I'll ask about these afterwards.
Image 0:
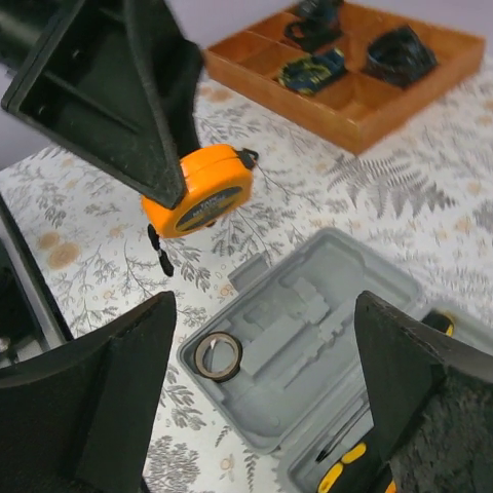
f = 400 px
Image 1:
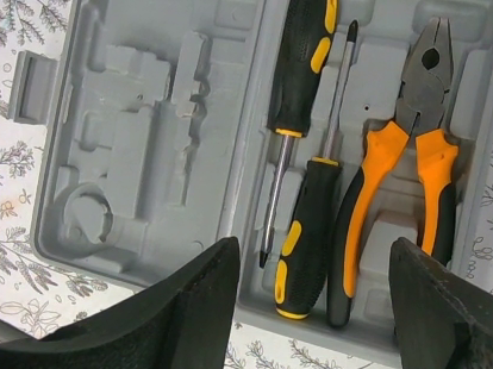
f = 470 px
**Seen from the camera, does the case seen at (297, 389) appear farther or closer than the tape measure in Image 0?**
farther

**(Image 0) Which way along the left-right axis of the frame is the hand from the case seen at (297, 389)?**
left

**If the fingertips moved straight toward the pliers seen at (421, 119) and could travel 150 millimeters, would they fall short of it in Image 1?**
no

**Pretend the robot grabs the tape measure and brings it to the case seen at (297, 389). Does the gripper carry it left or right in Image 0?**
right

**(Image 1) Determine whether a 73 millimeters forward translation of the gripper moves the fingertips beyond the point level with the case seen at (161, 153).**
no

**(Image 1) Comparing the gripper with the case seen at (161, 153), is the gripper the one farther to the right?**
yes

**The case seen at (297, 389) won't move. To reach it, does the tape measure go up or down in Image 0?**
down

